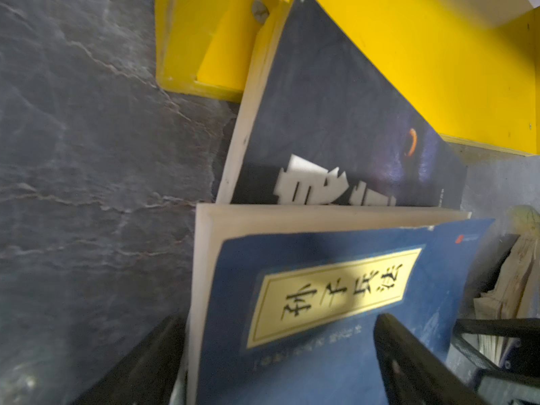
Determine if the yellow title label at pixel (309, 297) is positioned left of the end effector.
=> No
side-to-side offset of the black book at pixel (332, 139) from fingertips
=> Best guess: 2.8 cm to the right.
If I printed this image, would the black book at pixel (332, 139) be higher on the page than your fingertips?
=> Yes.
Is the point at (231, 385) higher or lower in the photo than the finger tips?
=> In the photo, the point at (231, 385) appears lower than the finger tips.
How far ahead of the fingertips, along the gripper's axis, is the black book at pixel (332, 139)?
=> Estimated 4.5 cm.
